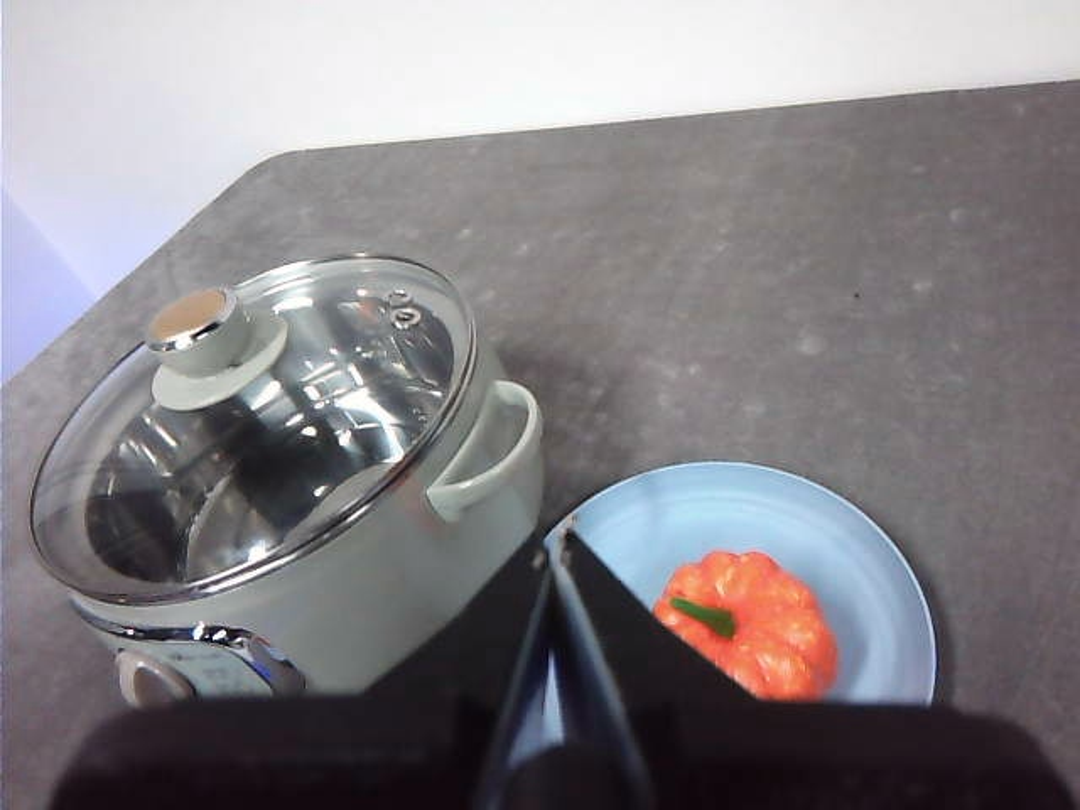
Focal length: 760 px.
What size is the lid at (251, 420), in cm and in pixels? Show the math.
Real span ≈ 23.3 cm
Endpoints: (77, 588), (415, 263)
Span in the image = √((415 - 77)² + (588 - 263)²) = 469 px
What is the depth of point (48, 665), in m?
0.489
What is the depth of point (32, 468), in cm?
65.8
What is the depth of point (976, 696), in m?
0.328
